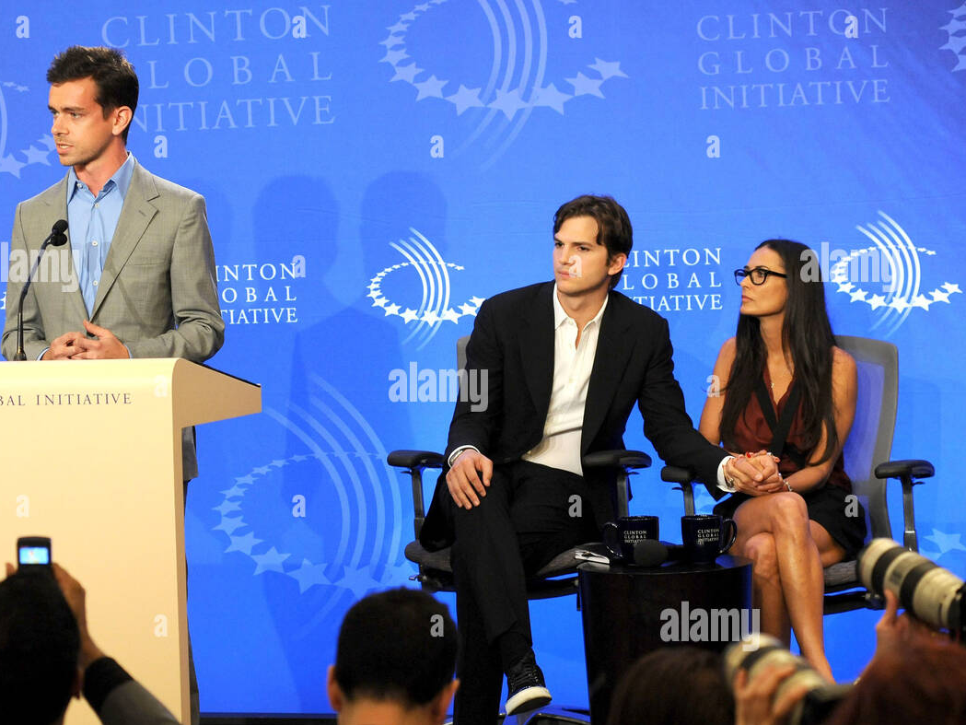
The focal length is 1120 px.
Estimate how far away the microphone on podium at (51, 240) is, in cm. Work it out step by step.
Edges: (63, 219), (14, 359)
Physical size ≈ 34.9 cm
Size in pixels = √((63 - 14)² + (359 - 219)²) = 148 px
Distance = focal length · physical size / size in pixels = 1120 · 34.9 / 148 = 264.1 cm
